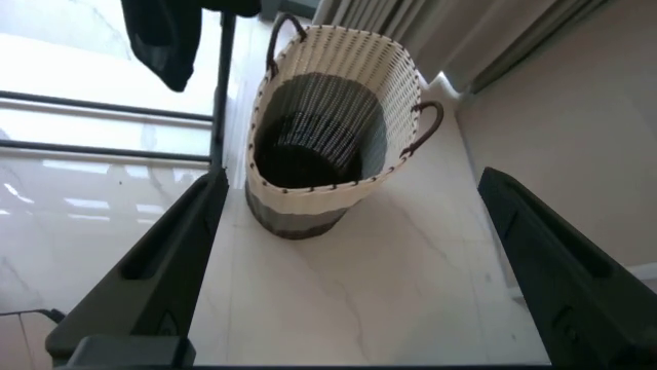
> Can you tell how far the spot at pixel x=408, y=321 is from the camera (inches)?
42.8 inches
> Please estimate how far the spot at pixel x=408, y=321 lies from the spot at pixel x=166, y=155. I need it in inches.
37.4 inches
> Who's farther from the camera here, the spot at pixel x=113, y=28 or the spot at pixel x=73, y=91?
the spot at pixel x=113, y=28
> The spot at pixel x=420, y=44 and the spot at pixel x=155, y=102: which one is nearer to the camera?
the spot at pixel x=155, y=102
